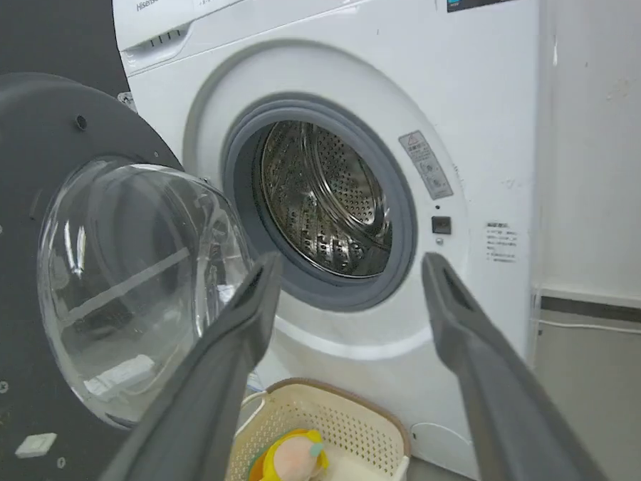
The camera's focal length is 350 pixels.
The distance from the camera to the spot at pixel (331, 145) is 74.8cm.
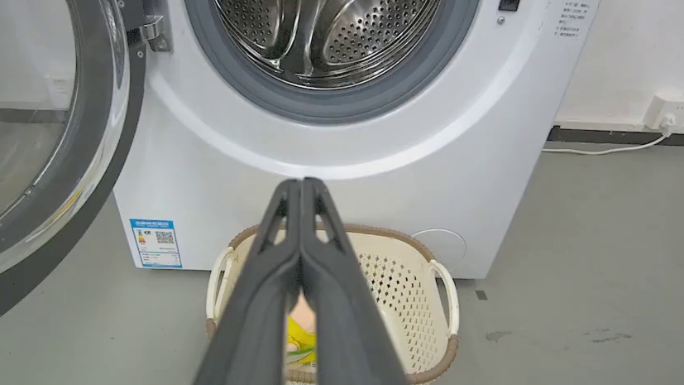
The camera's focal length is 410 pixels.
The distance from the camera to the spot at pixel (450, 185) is 59.2cm.
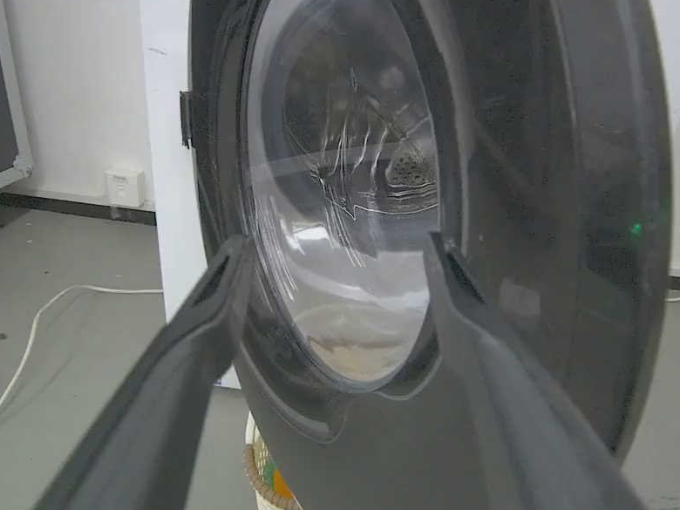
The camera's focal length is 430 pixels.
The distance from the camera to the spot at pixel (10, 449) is 62.6cm.
